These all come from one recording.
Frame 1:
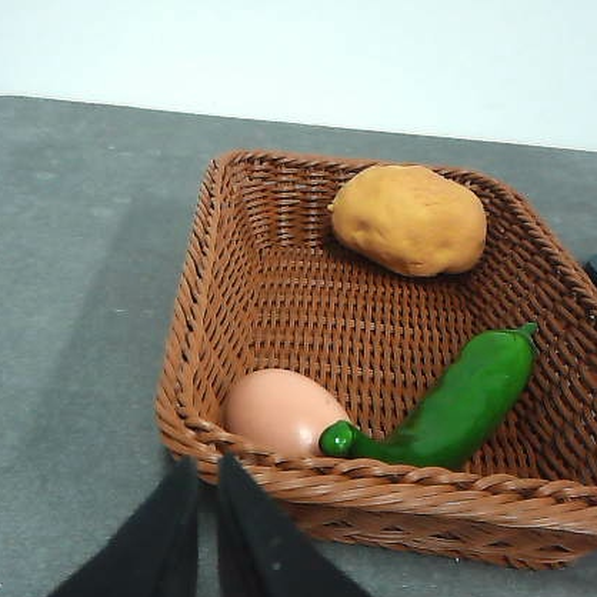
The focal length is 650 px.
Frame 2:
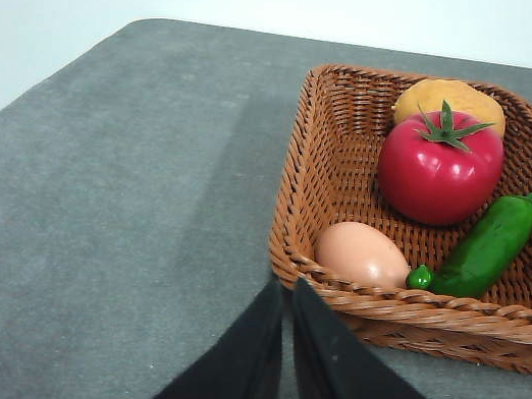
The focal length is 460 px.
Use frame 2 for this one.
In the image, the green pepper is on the right.
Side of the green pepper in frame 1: right.
